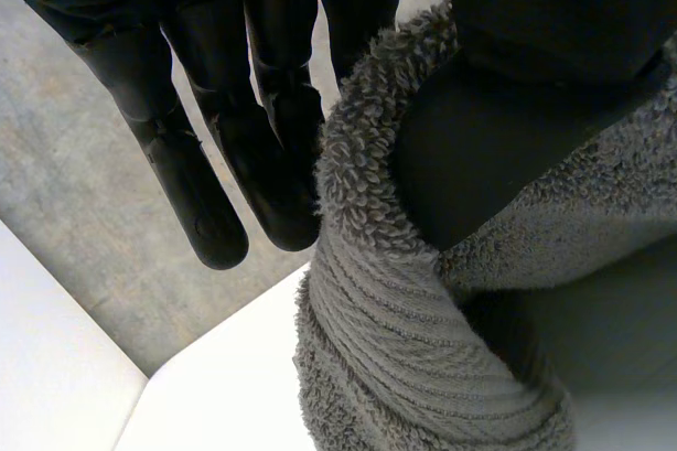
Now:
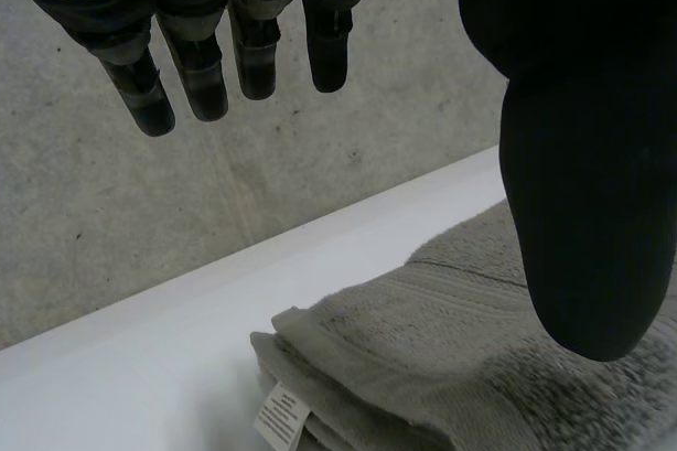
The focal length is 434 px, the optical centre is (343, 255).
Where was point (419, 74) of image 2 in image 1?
out of view
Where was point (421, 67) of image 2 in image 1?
out of view
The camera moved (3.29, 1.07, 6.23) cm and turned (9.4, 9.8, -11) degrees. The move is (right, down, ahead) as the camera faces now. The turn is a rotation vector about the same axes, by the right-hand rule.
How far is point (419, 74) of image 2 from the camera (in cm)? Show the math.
Same point in image 1: out of view, so can't triangulate
Depth by eye ≈ 69.5 cm
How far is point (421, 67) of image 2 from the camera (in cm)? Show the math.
Same point in image 1: out of view, so can't triangulate
Depth by eye ≈ 69.6 cm
